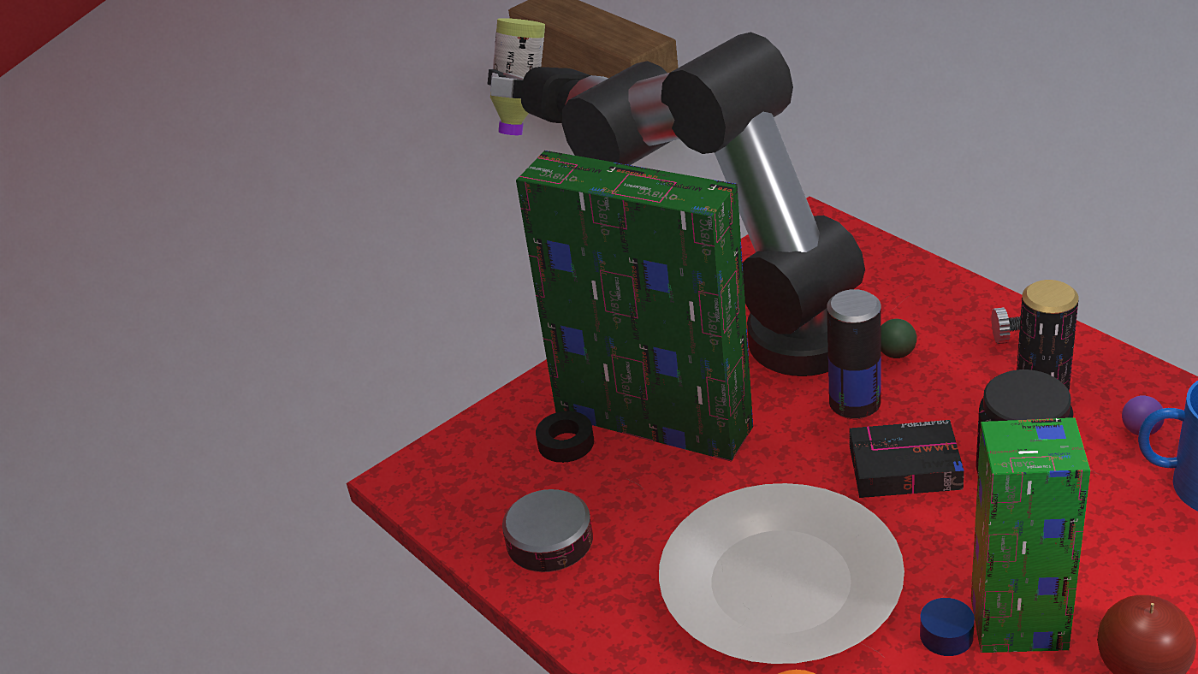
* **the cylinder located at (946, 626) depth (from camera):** 1.3 meters
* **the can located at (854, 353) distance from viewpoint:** 1.5 meters
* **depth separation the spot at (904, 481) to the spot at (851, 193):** 1.6 meters
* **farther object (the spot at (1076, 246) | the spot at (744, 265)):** the spot at (1076, 246)
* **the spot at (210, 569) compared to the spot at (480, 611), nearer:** the spot at (480, 611)
